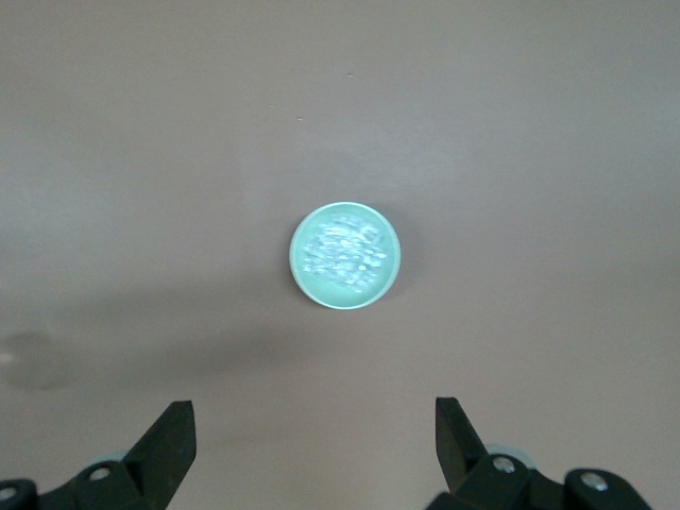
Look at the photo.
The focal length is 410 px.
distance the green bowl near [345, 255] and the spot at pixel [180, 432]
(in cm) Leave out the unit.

41.7

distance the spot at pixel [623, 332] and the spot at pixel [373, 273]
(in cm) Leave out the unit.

38.7

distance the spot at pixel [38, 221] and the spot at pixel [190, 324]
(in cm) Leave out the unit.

23.9

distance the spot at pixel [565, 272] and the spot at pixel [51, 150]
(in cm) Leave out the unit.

71.8

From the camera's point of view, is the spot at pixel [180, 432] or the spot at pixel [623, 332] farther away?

spot at pixel [623, 332]

